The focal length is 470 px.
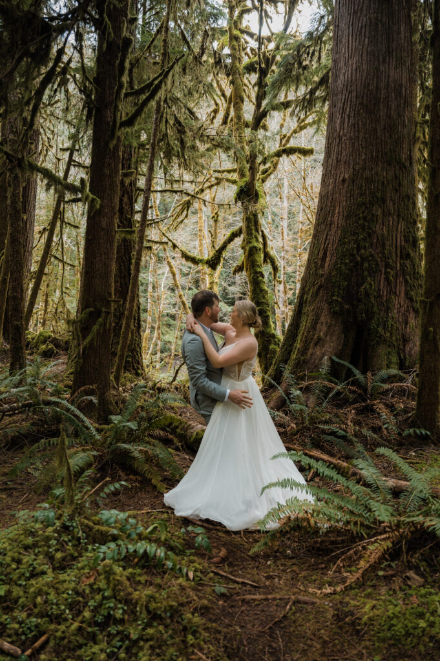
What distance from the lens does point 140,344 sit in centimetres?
907

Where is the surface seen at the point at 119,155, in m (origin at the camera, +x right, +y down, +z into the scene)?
(-1.15, -2.01, 5.39)

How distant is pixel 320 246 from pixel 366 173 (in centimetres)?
112

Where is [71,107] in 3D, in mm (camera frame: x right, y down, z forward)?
(-2153, -3234, 6801)

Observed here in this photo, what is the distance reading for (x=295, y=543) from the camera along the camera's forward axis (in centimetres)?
352

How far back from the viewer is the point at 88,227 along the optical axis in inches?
207

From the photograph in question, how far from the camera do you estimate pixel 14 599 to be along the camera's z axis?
2.50 metres

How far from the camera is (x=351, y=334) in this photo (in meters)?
6.16

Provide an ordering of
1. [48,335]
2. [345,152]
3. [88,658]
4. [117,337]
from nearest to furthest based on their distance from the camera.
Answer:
[88,658] → [345,152] → [117,337] → [48,335]

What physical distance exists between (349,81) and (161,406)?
5129 mm

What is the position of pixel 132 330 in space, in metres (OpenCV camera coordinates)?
(-1.64, 0.01, 8.77)

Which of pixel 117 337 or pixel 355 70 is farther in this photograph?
pixel 117 337

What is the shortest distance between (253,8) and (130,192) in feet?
18.4

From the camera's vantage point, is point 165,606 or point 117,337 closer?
point 165,606

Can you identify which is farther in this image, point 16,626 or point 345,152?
point 345,152

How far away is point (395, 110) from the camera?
6414 millimetres

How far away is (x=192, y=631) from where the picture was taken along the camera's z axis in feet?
8.16

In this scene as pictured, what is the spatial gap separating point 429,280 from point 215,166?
549 inches

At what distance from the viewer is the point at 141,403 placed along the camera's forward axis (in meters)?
5.36

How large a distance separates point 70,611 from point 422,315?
11.8ft

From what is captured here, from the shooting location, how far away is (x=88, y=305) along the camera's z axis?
5.29m

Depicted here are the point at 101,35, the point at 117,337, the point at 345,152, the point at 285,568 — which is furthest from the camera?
the point at 117,337

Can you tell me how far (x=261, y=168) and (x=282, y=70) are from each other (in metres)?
3.83
